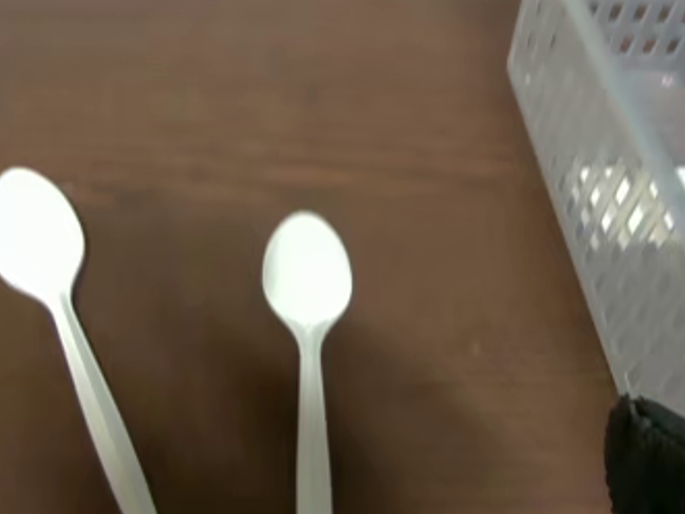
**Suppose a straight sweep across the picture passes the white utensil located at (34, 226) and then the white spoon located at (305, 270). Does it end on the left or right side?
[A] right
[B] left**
A

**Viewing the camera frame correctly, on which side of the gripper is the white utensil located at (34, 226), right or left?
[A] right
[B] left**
B

